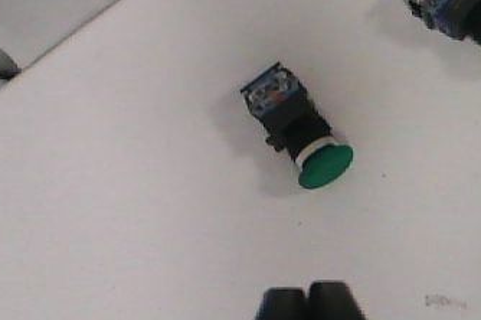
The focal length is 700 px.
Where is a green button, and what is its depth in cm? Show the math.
Position in the image: (330, 162)
Endpoints: (298, 181), (351, 149)
Size in pixels = sqrt((351 - 298)**2 + (181 - 149)**2) = 62 px
Physical size ~ 3.6 cm
Distance = focal length * physical size / size in pixels = 700 * 3.6 / 62 = 40.6 cm
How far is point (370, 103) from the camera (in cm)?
44.7
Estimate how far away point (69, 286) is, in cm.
45.4
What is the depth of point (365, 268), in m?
0.41
